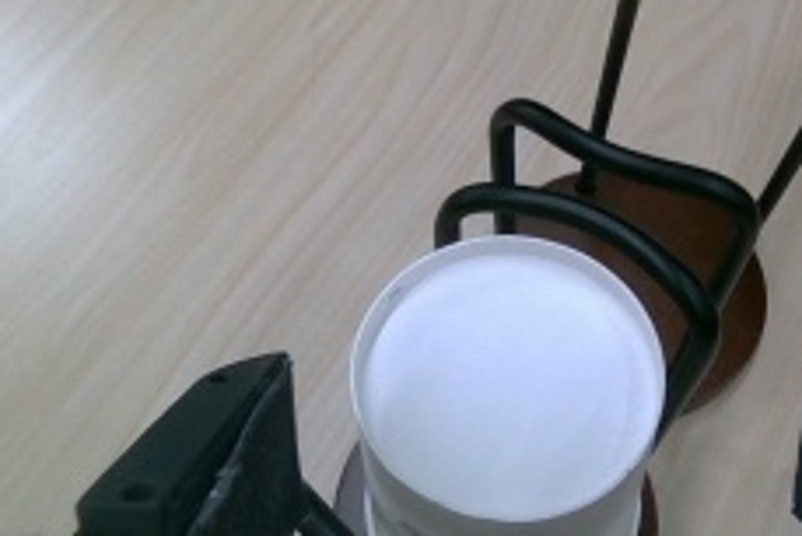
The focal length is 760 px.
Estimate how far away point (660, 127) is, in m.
0.332
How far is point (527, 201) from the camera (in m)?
0.162
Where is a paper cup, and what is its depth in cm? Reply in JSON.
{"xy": [509, 373], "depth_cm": 13.9}
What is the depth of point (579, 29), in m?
0.357
